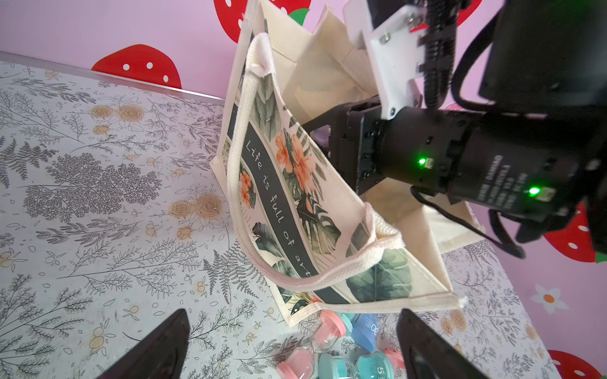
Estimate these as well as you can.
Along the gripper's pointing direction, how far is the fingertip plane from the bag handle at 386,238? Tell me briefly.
The axial distance from the jaws to the bag handle at 386,238 is 1.7 in.

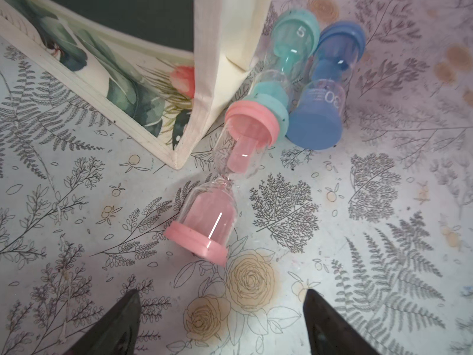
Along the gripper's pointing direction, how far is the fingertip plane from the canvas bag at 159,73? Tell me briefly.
The axial distance from the jaws to the canvas bag at 159,73 is 2.9 in.

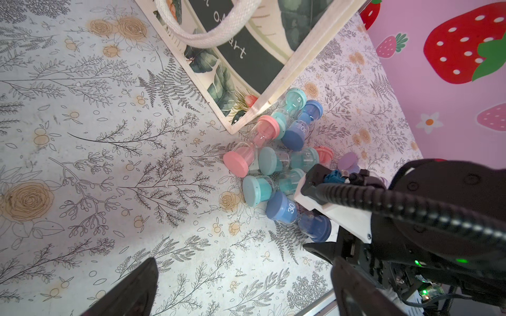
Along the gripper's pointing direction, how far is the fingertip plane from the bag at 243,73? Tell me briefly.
The axial distance from the jaws to the bag at 243,73 is 7.9 in.

